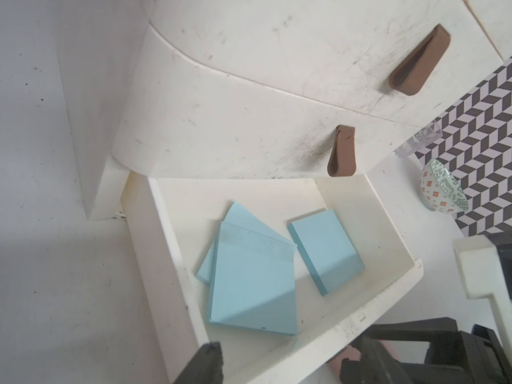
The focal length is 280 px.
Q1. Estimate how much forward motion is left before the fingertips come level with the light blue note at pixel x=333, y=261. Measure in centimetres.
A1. Approx. 18.2 cm

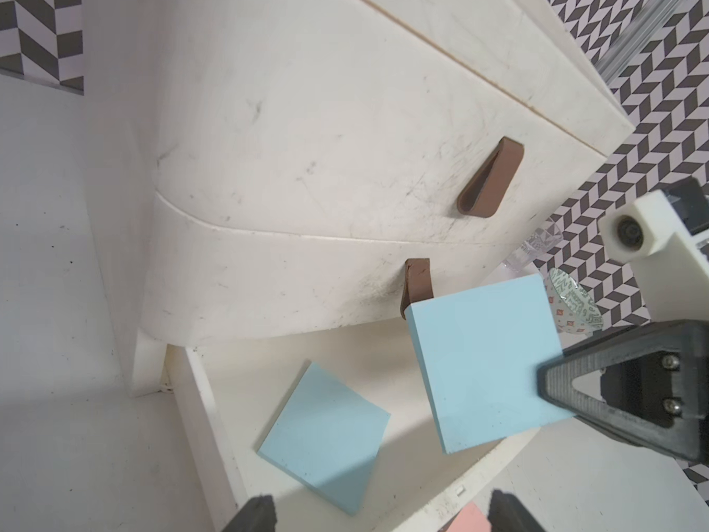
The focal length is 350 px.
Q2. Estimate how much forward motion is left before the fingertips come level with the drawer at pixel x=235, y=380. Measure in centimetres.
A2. Approx. 14.3 cm

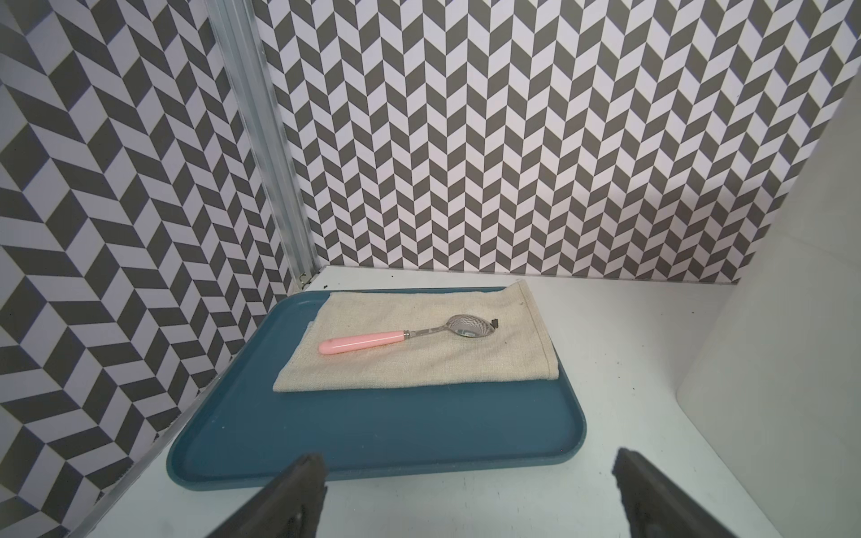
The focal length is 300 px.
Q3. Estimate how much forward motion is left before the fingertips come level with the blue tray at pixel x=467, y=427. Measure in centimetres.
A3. Approx. 11.2 cm

